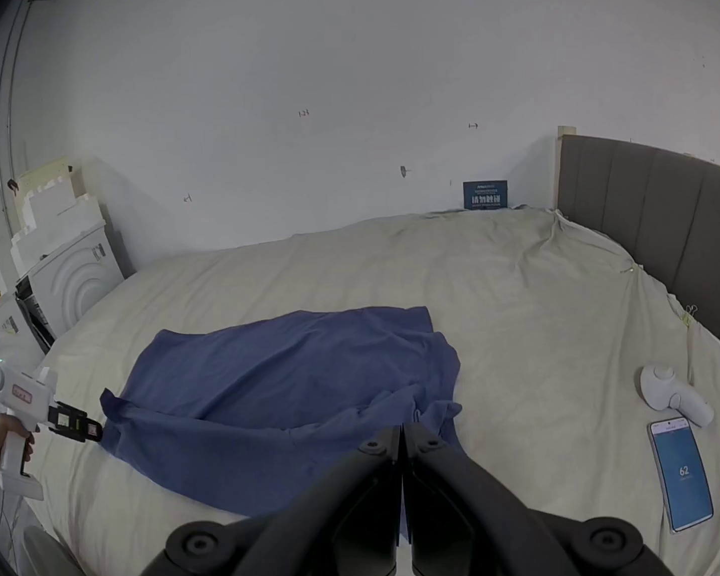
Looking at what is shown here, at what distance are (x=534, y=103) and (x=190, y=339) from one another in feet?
4.302

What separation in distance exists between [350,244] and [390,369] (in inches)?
21.59

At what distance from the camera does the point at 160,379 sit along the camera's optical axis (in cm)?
47.3

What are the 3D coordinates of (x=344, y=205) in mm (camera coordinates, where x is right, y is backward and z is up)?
(-68, -1107, 325)

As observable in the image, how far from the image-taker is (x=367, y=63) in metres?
0.825

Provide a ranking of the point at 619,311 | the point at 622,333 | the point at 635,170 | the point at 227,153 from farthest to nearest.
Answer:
the point at 227,153, the point at 635,170, the point at 619,311, the point at 622,333

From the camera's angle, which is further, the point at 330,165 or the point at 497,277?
the point at 330,165

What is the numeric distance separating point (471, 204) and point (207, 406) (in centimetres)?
105.6

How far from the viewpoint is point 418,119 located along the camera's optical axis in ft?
2.974

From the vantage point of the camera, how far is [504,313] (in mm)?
446

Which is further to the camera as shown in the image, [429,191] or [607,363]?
[429,191]

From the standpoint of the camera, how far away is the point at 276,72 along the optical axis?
34.28 inches

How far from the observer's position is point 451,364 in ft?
1.199

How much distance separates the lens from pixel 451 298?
52.0 centimetres

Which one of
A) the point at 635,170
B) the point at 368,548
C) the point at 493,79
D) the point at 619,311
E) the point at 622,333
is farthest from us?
the point at 493,79

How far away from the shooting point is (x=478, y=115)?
86.0 cm

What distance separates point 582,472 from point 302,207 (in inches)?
46.18

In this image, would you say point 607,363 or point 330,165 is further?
point 330,165

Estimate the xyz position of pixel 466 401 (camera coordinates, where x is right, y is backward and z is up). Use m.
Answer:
(0.133, -0.326, -0.145)

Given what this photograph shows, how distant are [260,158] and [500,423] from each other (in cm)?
117.5

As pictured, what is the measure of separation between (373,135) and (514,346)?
2.929 ft

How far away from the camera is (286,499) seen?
0.259 meters

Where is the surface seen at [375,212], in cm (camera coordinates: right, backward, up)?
(5.7, -110.3, 29.9)
